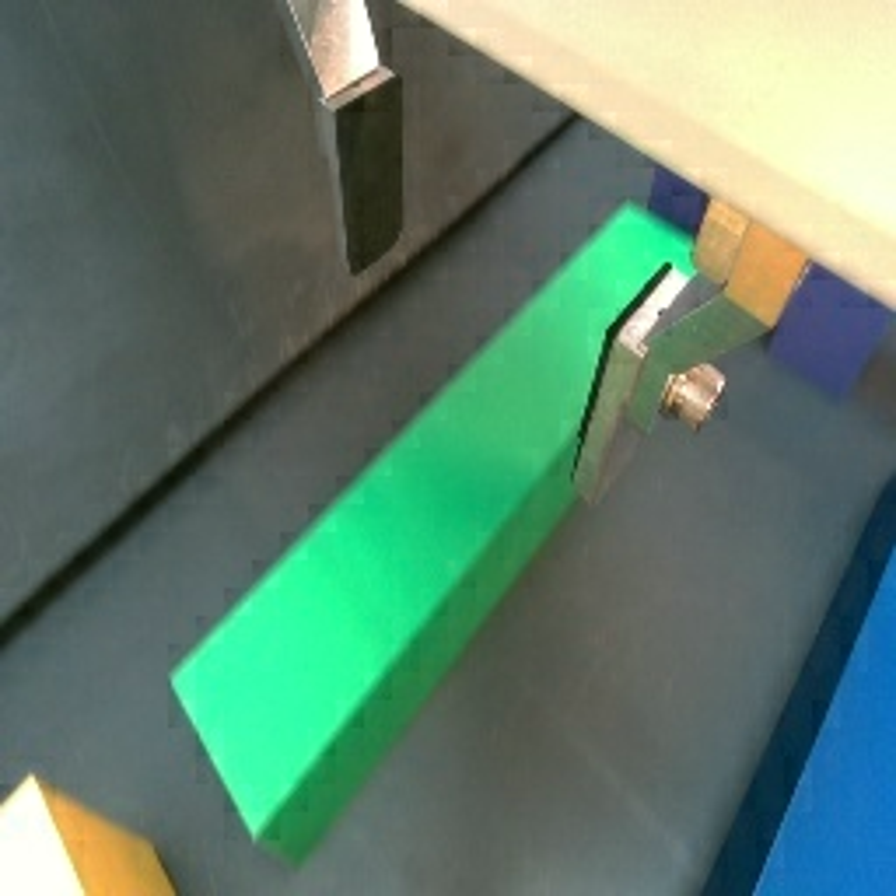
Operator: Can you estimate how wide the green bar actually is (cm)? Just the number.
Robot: 5.2
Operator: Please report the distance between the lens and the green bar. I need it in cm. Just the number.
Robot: 12.9
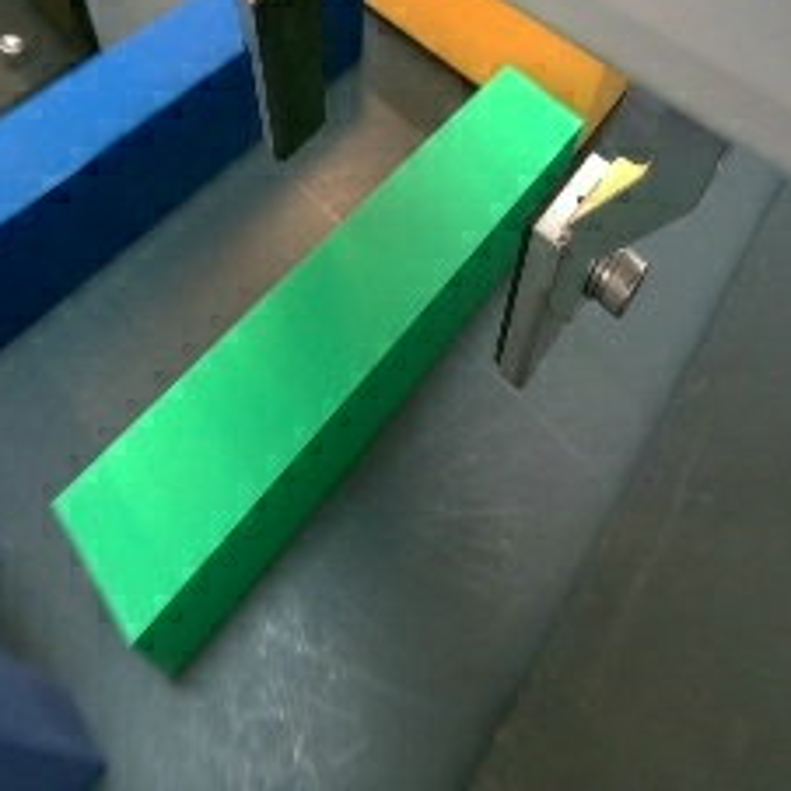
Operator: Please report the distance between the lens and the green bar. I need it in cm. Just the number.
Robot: 14.0
